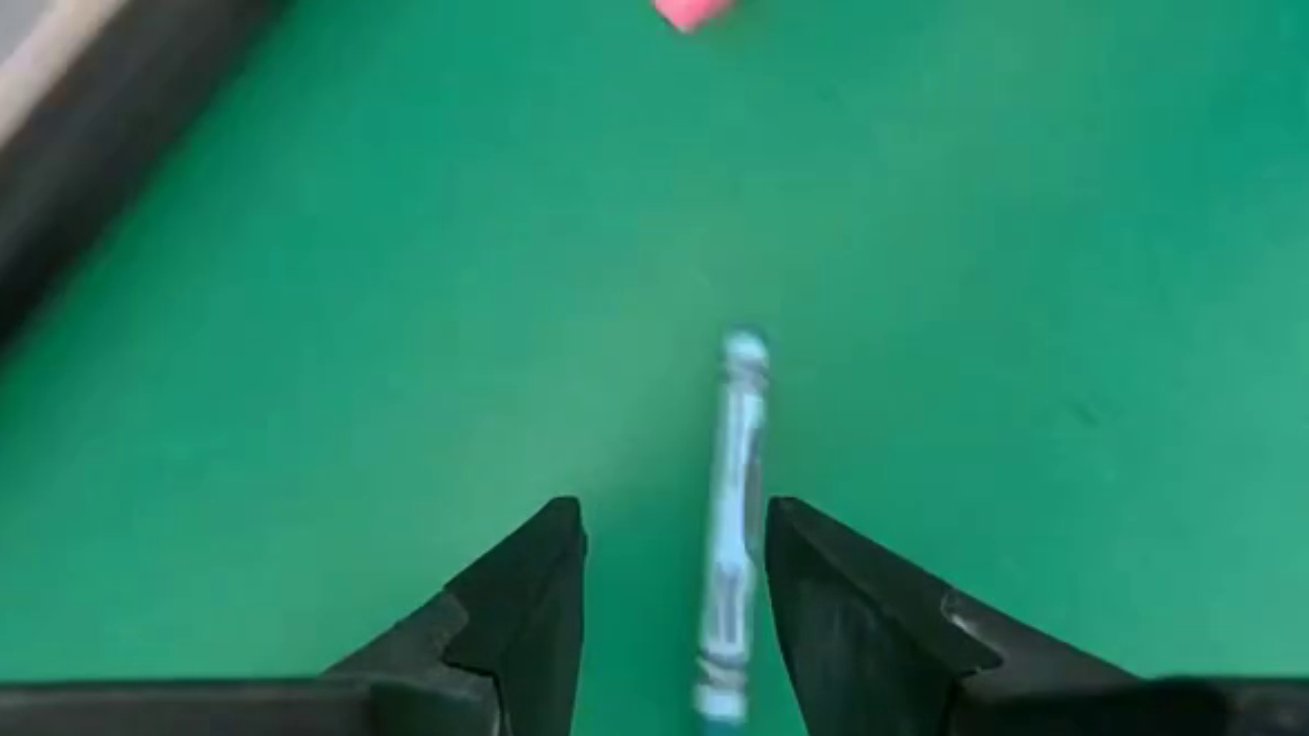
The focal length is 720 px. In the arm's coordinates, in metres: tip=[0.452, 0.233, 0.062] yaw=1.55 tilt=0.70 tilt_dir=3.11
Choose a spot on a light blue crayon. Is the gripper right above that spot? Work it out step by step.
Light blue crayon: pixel (732, 525)
Spot straight below the gripper: (655, 575)
Error right in the image ~ 0.017 m
Error up in the image ~ 0.010 m
Image right, in the arm's axes = (cos(yaw), sin(yaw)) = (cos(1.55), sin(1.55)) = (0.021, 1.000)
Image up, in the arm's axes = (-sin(yaw), cos(yaw)) = (-1.000, 0.021)
Move = error right * image right + error up * image up = 0.017 * (0.021, 1.000) + 0.010 * (-1.000, 0.021) = (-0.010, 0.017) m
New position = tip + move = (0.452, 0.233) + (-0.010, 0.017) = (0.442, 0.250) m
Length of the move = sqrt((-0.010)**2 + 0.017**2) = 0.01972 m
Lined up (within 0.02 m)? 0.01972 < 0.02, so yes
